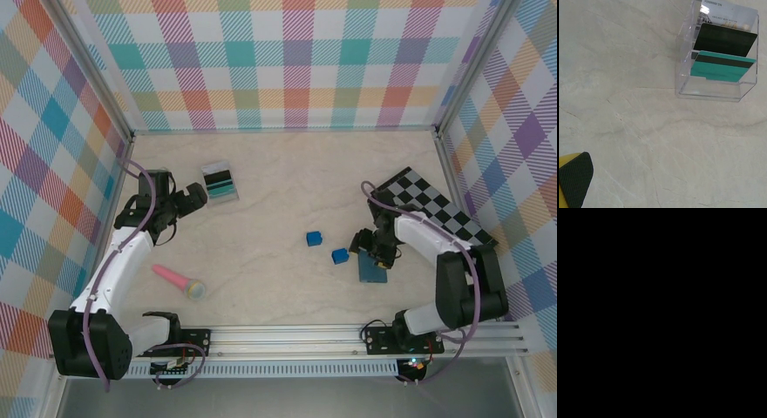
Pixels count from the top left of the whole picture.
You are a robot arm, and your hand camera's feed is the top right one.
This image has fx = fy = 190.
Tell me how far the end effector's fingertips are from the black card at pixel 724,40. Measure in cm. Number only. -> 20
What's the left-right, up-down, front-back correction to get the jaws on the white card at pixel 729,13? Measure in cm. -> right: 6, up: 5 and forward: 21
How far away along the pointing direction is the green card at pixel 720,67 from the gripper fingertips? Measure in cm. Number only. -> 19
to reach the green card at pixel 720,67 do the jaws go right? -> Yes
